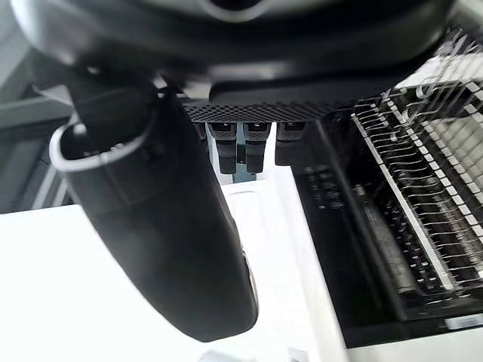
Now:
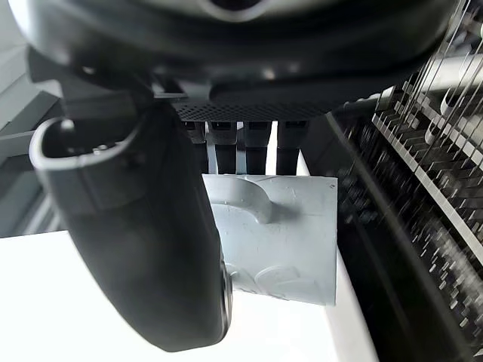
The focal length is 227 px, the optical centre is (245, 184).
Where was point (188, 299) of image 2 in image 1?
on the gripper
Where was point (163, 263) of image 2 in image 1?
on the gripper
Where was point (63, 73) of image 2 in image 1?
on the gripper
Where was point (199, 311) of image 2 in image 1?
on the gripper
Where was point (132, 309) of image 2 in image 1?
on the gripper
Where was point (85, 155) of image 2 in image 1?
on the gripper
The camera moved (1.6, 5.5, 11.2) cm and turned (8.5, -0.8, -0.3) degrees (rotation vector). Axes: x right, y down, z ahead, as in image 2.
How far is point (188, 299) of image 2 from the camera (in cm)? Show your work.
Same point in image 1: it moves with the camera, so can't triangulate
Depth: about 6.6 cm
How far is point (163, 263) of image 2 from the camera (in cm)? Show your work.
Same point in image 1: it moves with the camera, so can't triangulate
Depth: about 5.7 cm
